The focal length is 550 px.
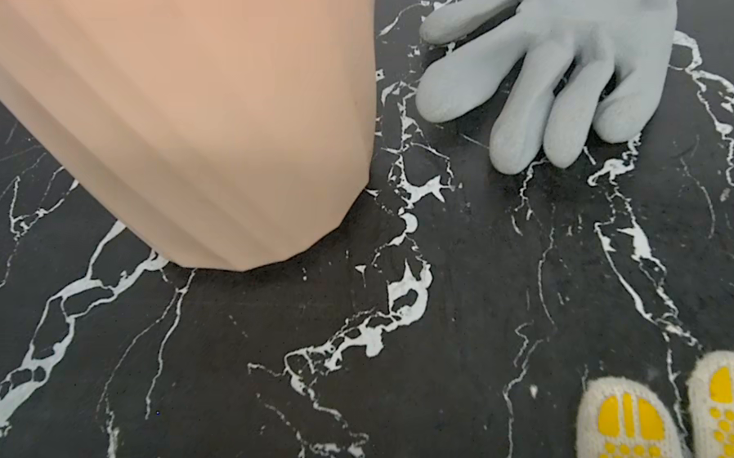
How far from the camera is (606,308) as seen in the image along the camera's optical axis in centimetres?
18.9

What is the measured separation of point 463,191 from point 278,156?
90 mm

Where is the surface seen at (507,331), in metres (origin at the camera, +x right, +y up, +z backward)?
(0.050, -0.034, -0.189)

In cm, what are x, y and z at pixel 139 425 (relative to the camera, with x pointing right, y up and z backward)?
(-7.5, -6.2, -18.9)

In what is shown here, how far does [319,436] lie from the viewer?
17.7 cm

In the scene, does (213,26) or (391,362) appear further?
(391,362)

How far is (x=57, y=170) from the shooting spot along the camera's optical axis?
0.277 metres

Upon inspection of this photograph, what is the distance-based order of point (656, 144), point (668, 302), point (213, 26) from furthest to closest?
point (656, 144) → point (668, 302) → point (213, 26)

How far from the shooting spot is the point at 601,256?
0.202m

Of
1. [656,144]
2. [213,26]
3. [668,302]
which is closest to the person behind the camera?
[213,26]

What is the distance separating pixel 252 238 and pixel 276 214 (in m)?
0.013

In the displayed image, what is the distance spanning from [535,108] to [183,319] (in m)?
0.163

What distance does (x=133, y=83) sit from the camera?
5.48 inches

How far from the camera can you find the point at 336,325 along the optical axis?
7.93 inches

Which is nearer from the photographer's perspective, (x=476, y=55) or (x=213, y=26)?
(x=213, y=26)

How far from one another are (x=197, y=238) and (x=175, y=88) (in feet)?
0.209

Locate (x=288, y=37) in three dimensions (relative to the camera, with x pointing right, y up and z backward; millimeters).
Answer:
(-20, 48, -148)

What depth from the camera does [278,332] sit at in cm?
20.3

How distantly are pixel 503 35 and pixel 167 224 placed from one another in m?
0.171

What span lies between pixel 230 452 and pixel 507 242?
4.80 inches

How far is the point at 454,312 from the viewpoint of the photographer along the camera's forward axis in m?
0.197

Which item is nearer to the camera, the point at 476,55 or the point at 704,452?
the point at 704,452

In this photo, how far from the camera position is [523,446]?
0.164m
